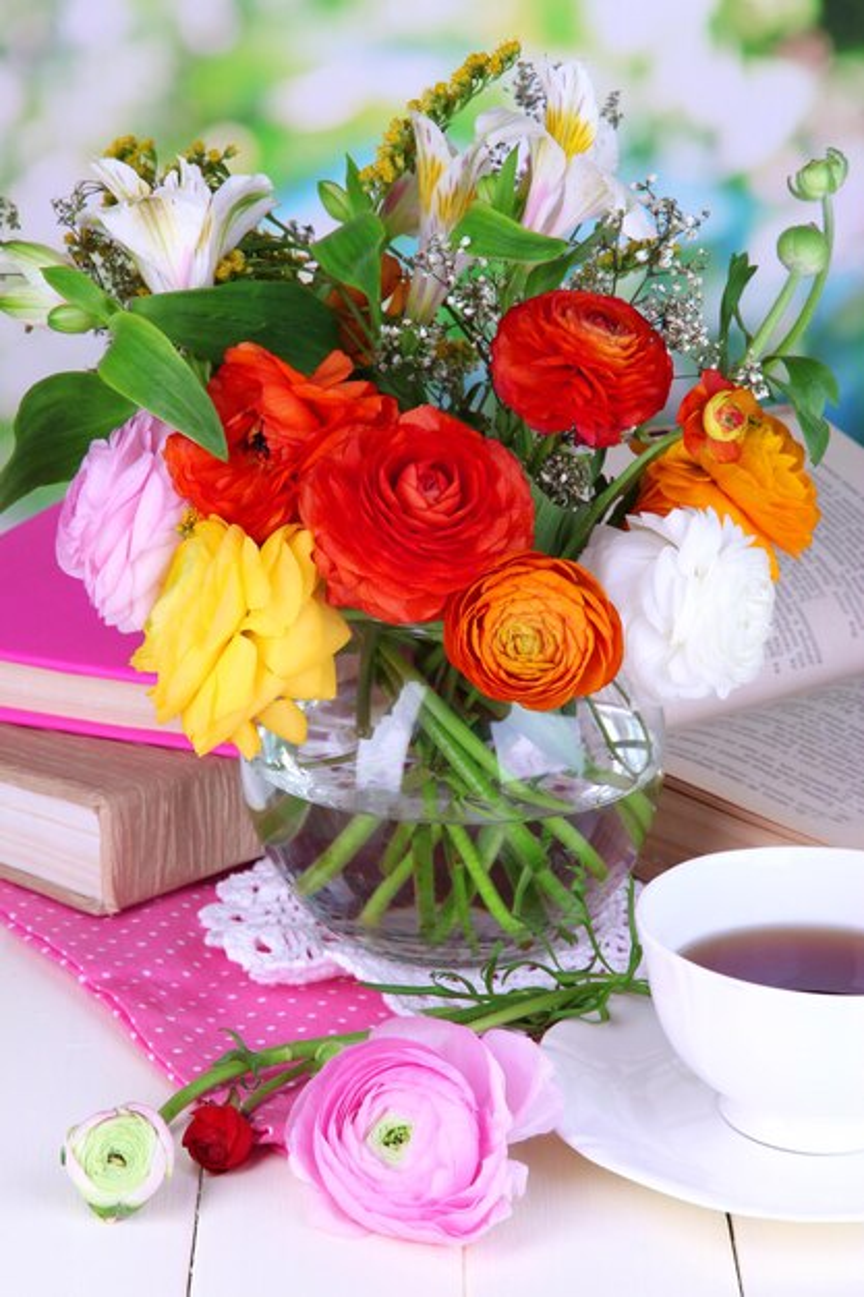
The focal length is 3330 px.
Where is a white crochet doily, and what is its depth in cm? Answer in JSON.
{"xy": [324, 956], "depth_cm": 108.2}
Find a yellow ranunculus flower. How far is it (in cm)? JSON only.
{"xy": [241, 637], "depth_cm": 94.8}
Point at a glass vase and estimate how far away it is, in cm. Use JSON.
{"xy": [454, 809], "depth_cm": 102.5}
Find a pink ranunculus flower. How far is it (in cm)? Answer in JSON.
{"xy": [421, 1130], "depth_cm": 89.6}
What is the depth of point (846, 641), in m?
1.328
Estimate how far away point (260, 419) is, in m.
0.949
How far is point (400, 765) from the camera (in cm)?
102.2
